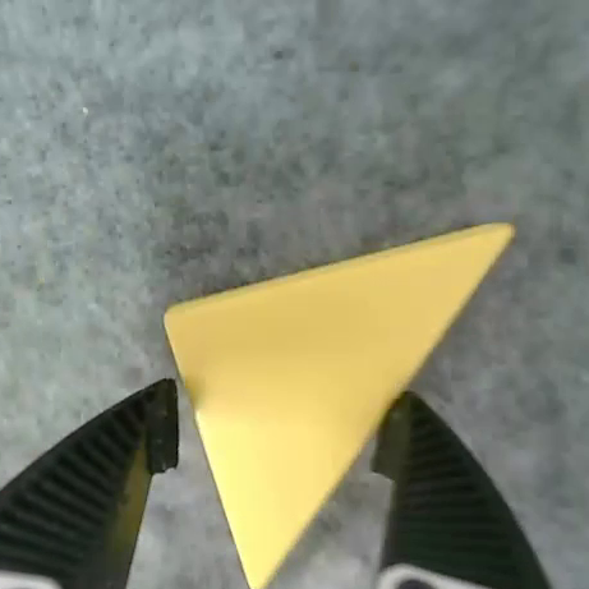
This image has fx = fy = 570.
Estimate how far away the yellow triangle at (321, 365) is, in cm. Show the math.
Real size ≈ 4.2 cm
Edge pixels: (220, 294), (385, 410)
Size in the image = √((385 - 220)² + (410 - 294)²) = 202 px
Depth = focal length × real size / size in the image = 570 × 4.2 / 202 = 11.9 cm
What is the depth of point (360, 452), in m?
0.131
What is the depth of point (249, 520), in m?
0.127
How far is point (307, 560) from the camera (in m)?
0.140
